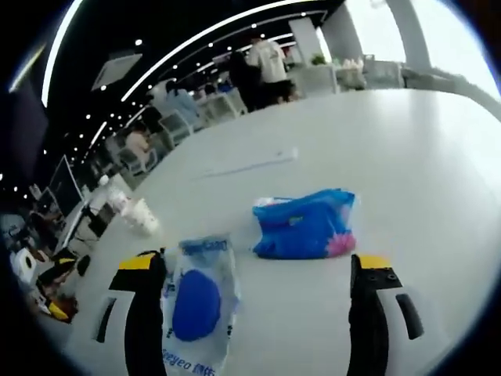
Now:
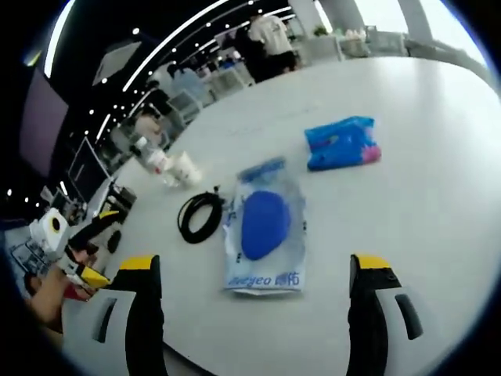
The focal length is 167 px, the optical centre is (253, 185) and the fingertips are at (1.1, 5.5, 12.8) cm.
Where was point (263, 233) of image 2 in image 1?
[193, 317]
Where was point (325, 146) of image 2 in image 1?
[282, 227]
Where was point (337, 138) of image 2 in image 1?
[299, 219]
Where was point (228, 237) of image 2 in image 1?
[164, 309]
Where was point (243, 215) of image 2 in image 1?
[179, 291]
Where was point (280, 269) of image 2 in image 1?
[199, 360]
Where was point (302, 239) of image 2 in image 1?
[225, 342]
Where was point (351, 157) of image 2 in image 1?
[312, 248]
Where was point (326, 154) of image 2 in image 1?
[280, 241]
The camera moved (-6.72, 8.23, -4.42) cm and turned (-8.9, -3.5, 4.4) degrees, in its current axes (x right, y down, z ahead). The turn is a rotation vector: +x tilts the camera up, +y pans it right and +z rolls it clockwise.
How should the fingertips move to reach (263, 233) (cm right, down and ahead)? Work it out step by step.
Same point in image 1: (193, 317)
Lens distortion: too large to triangulate
Estimated depth ≈ 21.5 cm
Right of the camera ≈ 1.3 cm
Down from the camera ≈ 6.4 cm
Offset = (right, down, depth) − fingertips = (1.3, 6.4, 21.5) − (1.1, 5.5, 12.8) = (0.2, 0.9, 8.7) cm
Would closing now pinch that exact spot? no
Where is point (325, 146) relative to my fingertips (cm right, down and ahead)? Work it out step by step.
Same point in image 1: (282, 227)
Lens distortion: too large to triangulate
Estimated depth ≈ 24.7 cm
Right of the camera ≈ 11.6 cm
Down from the camera ≈ -6.3 cm
Offset = (right, down, depth) − fingertips = (11.6, -6.3, 24.7) − (1.1, 5.5, 12.8) = (10.5, -11.8, 11.9) cm
Would closing now pinch that exact spot? no
